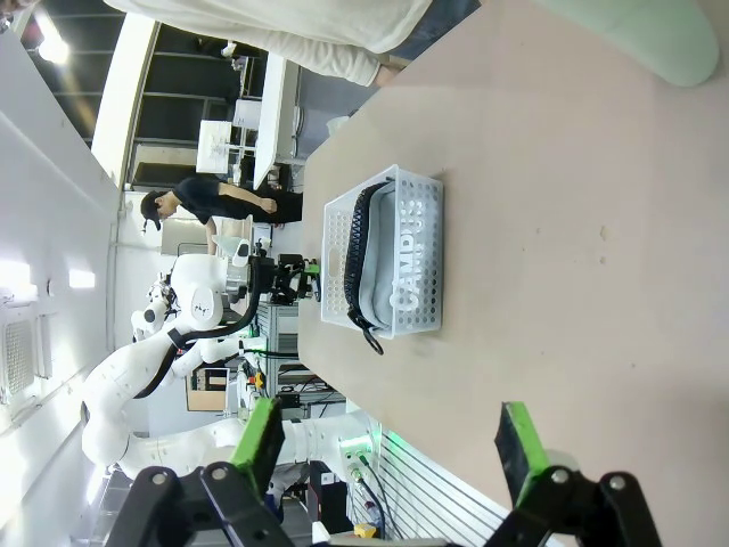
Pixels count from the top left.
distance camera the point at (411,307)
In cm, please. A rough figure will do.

About 51 cm

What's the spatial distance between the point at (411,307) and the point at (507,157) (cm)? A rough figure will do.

About 21 cm

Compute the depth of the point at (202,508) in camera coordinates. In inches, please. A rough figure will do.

About 3 in

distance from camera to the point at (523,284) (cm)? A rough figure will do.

About 40 cm

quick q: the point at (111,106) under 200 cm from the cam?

Nope

